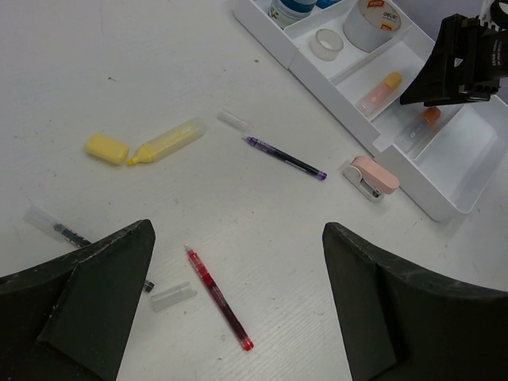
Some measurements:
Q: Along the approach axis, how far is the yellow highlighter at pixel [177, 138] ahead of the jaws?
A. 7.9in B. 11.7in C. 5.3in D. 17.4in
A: A
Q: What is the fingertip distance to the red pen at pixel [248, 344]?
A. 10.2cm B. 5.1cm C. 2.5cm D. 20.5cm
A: D
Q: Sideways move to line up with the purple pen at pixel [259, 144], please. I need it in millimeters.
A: Right: 19mm
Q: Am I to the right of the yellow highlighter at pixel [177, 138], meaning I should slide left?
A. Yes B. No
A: A
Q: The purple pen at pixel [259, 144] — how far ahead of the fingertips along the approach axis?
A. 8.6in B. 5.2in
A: A
